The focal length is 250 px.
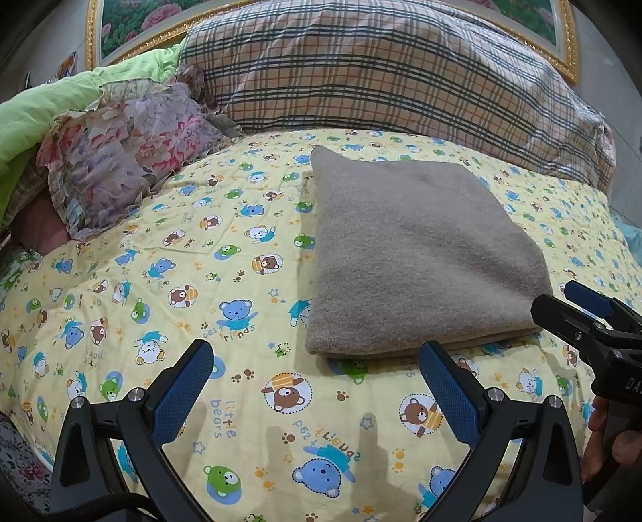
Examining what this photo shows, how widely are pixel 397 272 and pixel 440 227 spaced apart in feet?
0.21

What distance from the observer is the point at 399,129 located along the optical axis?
0.47 m

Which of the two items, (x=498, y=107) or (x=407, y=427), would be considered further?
(x=498, y=107)

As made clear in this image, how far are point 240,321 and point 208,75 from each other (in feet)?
1.98

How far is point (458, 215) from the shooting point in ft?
0.64

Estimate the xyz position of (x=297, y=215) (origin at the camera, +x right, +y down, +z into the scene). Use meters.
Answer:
(-0.023, -0.068, 0.304)

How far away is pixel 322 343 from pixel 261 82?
0.55m

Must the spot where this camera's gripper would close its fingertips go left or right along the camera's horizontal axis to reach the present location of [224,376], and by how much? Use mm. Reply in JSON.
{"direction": "left", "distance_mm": 64}

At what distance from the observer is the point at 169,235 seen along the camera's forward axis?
27.8 centimetres

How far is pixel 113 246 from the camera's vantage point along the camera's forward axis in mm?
258

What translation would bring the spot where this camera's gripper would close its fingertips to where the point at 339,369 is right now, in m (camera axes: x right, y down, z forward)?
(0.016, 0.034, 0.032)

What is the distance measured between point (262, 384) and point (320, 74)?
1.818 ft

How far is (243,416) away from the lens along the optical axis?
0.438ft

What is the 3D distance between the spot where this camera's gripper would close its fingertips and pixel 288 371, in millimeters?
50

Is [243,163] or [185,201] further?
[243,163]

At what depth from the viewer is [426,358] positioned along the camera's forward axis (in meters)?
0.10

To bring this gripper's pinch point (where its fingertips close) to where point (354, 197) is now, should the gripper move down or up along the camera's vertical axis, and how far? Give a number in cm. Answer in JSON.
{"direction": "up", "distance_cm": 9.6}

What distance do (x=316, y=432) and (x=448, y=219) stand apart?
193 millimetres

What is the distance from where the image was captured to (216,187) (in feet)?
1.19

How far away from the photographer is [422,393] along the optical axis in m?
0.14

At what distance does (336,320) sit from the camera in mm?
153

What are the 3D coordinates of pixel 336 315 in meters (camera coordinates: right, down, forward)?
(0.013, 0.029, 0.155)

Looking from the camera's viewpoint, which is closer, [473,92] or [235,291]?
[235,291]

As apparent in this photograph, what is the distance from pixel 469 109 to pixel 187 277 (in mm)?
638

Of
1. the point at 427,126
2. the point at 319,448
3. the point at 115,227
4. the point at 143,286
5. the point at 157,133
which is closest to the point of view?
the point at 319,448

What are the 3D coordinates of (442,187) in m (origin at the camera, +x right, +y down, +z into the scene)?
(0.152, -0.099, 0.258)

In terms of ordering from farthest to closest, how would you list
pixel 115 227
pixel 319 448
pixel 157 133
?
pixel 157 133, pixel 115 227, pixel 319 448
